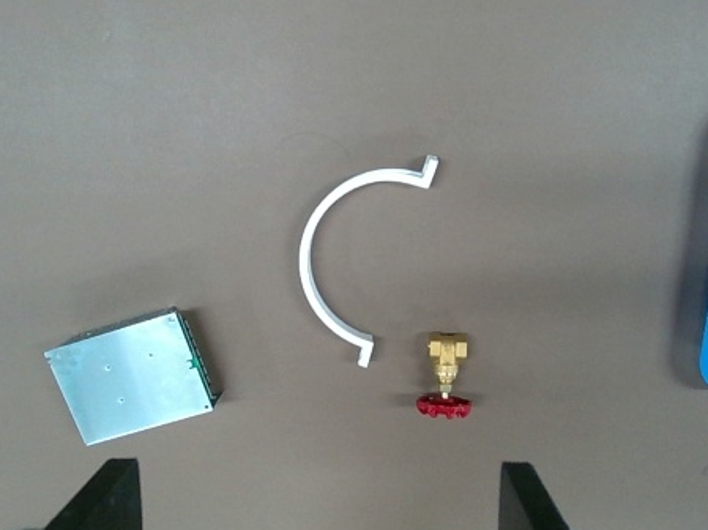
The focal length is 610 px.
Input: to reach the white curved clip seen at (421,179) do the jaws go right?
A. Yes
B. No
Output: A
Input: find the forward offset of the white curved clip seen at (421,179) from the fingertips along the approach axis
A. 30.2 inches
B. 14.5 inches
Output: B
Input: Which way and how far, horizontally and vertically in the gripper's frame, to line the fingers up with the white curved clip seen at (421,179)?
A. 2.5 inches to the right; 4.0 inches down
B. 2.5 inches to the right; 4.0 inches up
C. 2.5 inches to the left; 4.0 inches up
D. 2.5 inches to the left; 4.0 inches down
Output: B
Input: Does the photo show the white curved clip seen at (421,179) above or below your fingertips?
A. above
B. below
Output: A
